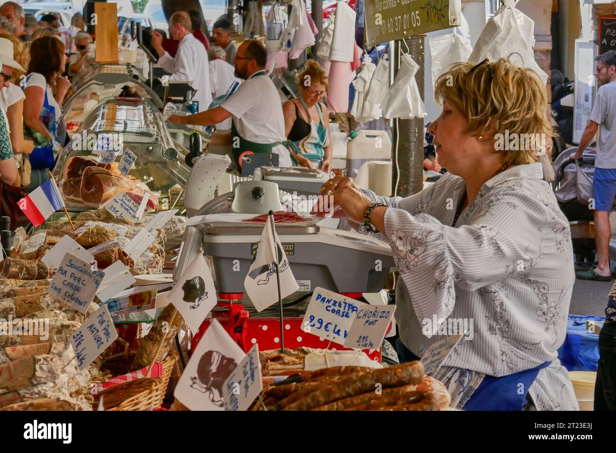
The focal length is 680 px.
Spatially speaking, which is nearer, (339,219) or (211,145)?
(339,219)

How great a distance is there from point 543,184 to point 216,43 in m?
8.16

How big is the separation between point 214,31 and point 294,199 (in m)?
6.71

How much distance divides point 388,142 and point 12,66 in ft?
14.9

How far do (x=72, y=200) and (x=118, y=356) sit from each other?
1.94 metres

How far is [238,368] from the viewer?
125 cm

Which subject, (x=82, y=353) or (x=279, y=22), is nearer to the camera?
(x=82, y=353)

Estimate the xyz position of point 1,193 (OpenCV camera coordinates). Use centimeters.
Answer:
(-209, -23, 465)

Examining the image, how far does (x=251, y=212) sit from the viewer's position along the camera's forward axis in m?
2.50

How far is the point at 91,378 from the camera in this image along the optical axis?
185cm

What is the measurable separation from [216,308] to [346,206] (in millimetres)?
531

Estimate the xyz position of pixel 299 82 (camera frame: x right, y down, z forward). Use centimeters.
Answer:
(-8, -131, 621)

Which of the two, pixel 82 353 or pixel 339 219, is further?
pixel 339 219

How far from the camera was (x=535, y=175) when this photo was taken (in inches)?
75.0

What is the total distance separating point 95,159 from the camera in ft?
13.0

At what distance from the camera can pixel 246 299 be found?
2.24 metres

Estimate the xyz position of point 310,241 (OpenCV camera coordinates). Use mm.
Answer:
(8, 46, 2021)

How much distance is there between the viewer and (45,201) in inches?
101

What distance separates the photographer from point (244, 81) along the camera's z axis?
17.7 ft

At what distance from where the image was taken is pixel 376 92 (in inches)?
228

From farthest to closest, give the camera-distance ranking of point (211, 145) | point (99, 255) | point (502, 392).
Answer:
point (211, 145)
point (99, 255)
point (502, 392)

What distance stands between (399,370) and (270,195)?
4.46 ft
